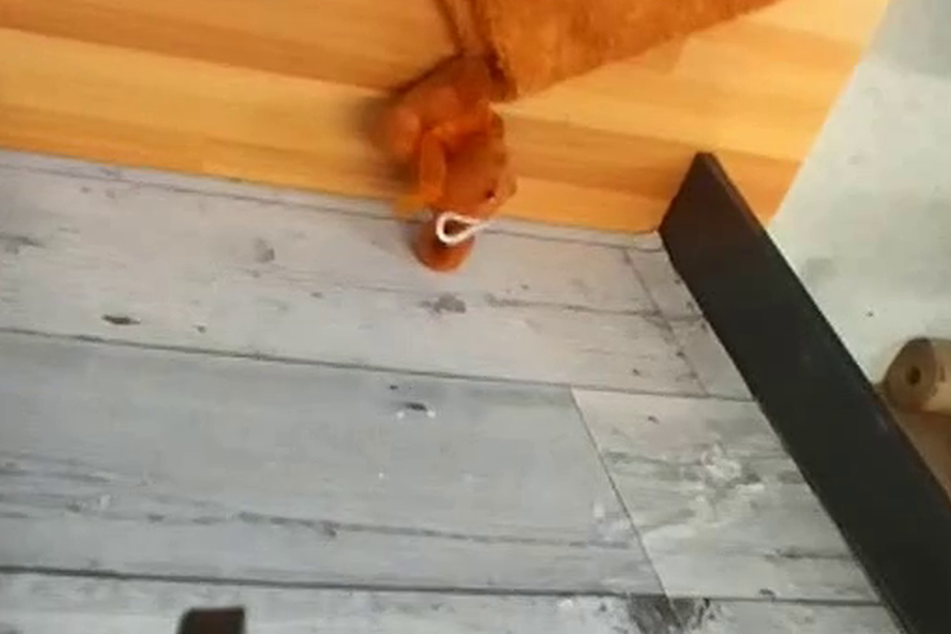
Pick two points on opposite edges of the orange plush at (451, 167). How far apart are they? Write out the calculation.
True span ~ 7.4 cm
Opposite edges: (432, 72), (468, 253)
Apparent span = sqrt((468 - 432)**2 + (253 - 72)**2) = 185 px
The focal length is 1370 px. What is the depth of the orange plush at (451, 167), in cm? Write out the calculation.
Distance from the camera = focal length * true span / apparent span = 1370 * 7.4 / 185 = 54.8 cm
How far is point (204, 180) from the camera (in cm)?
57.1
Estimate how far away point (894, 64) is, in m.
1.260
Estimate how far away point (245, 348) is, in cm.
50.5
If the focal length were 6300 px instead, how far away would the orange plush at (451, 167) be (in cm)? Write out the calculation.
Distance from the camera = focal length * true span / apparent span = 6300 * 7.4 / 185 = 252.0 cm
